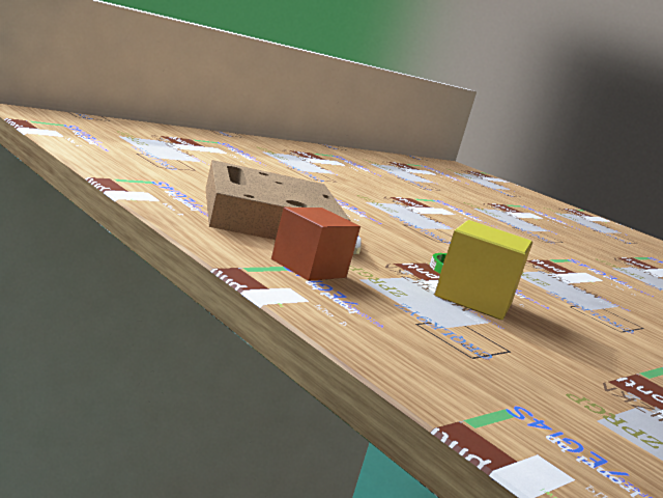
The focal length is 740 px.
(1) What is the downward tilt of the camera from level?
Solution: 16°
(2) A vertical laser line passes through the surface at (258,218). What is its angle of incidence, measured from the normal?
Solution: 90°
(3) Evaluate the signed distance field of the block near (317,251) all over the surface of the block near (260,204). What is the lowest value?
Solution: 2.9 centimeters
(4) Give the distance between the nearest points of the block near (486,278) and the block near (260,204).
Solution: 8.6 centimeters
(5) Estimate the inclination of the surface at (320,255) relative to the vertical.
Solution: 1°
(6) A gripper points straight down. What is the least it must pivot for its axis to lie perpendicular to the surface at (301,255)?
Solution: 90°
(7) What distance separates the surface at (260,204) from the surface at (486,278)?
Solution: 18.4 centimeters
